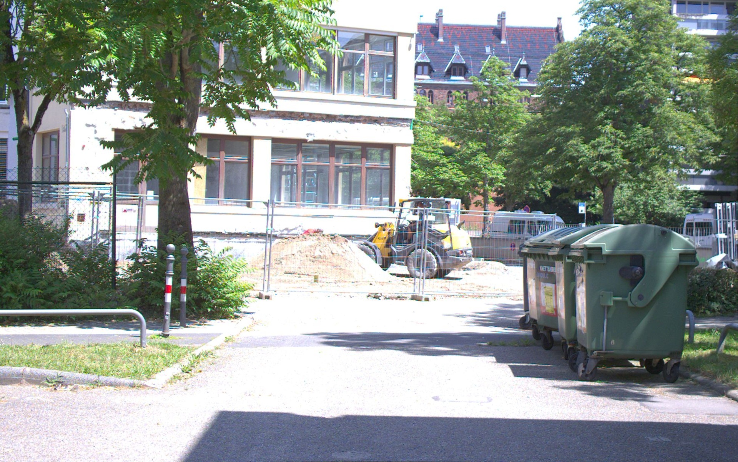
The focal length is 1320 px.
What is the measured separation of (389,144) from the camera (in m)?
50.0

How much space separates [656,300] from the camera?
11914 mm

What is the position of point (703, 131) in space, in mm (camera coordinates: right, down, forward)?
(15247, -4241, 59631)

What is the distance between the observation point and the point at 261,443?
8.51m

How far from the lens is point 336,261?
125ft

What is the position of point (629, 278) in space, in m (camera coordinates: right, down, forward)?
(2.40, 0.47, 12.01)

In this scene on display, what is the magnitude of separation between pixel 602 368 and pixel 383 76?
137ft

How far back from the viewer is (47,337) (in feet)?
50.9

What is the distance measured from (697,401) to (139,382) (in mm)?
4708

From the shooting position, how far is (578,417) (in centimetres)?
998

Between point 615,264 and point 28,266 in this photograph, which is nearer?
point 615,264

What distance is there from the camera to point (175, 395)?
10.7m

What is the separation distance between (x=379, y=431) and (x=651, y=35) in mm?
50971

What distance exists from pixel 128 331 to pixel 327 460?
9.15 m

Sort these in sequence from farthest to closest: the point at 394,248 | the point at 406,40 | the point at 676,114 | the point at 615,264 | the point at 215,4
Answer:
the point at 676,114 > the point at 406,40 > the point at 394,248 > the point at 215,4 > the point at 615,264

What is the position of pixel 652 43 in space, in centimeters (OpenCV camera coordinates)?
(1291, -816, 5937)

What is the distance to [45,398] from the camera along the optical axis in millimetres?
10283

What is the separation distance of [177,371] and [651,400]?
4232 millimetres

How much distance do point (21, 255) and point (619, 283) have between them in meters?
8.76

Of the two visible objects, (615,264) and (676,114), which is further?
(676,114)

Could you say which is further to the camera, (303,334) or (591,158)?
(591,158)

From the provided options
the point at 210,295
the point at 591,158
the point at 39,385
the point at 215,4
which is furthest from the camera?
the point at 591,158

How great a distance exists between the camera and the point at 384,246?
4088cm
